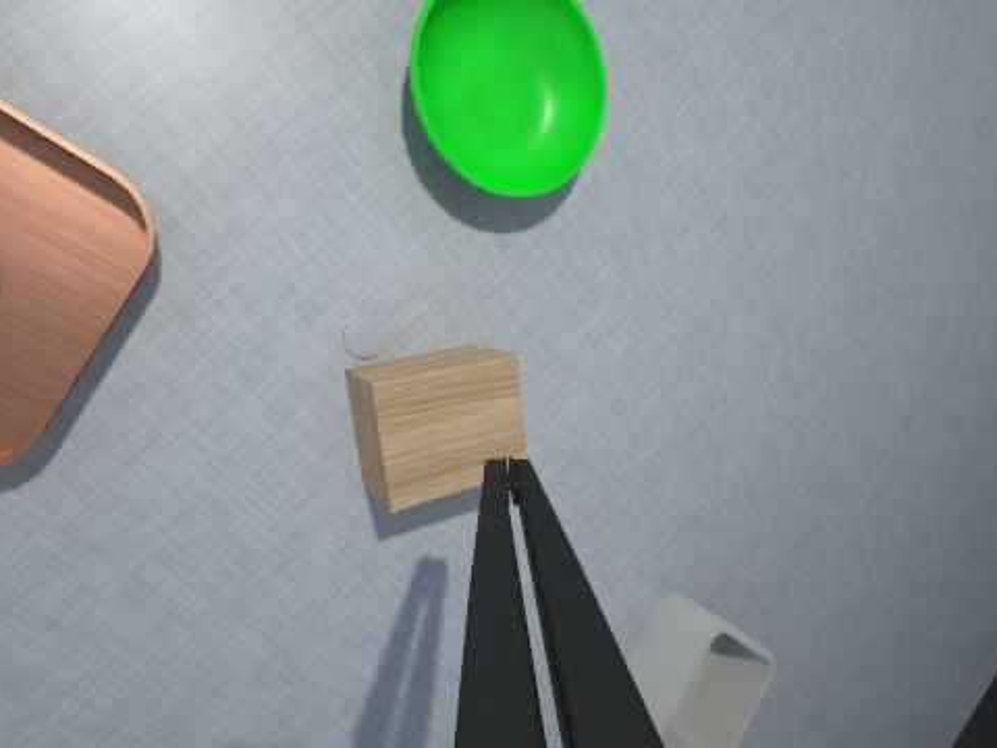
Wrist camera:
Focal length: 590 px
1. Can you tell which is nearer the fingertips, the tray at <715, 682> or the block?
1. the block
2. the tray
1. the block
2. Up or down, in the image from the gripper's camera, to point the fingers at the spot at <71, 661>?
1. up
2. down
2. down
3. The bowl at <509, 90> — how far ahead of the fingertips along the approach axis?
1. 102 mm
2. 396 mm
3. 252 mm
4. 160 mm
4. 160 mm
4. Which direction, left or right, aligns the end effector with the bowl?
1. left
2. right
2. right
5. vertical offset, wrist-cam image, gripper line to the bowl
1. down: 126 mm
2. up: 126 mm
2. up: 126 mm
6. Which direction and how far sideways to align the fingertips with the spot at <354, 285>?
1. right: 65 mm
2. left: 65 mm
2. left: 65 mm
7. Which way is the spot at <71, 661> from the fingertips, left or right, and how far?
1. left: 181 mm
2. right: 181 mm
1. left: 181 mm
